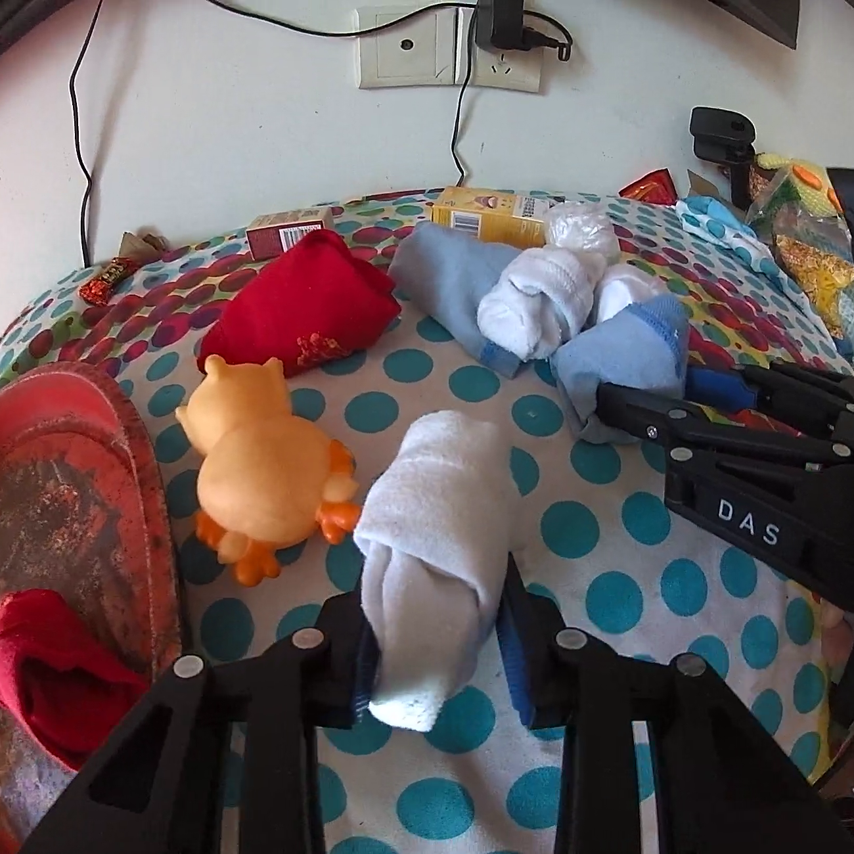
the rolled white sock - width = 3.6 centimetres.
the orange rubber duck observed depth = 11.6 centimetres.
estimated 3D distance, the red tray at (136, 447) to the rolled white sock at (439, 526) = 11.8 centimetres.
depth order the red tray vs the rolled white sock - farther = The red tray.
